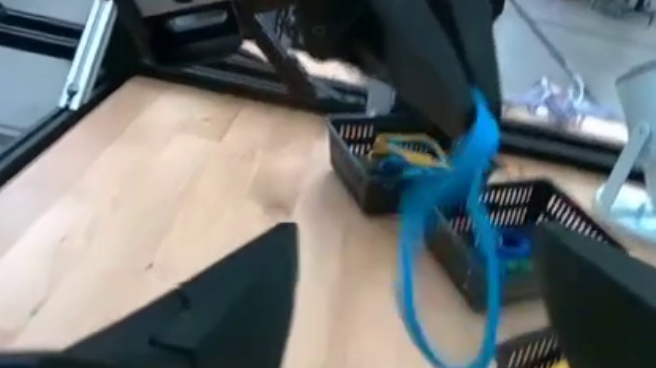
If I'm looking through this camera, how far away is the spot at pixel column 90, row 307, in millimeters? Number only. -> 358
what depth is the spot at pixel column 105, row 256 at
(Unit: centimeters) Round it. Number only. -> 40
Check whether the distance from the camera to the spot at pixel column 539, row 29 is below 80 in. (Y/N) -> N
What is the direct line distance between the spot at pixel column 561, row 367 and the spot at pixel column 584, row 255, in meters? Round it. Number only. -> 0.30
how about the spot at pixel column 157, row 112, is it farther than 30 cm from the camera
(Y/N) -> Y
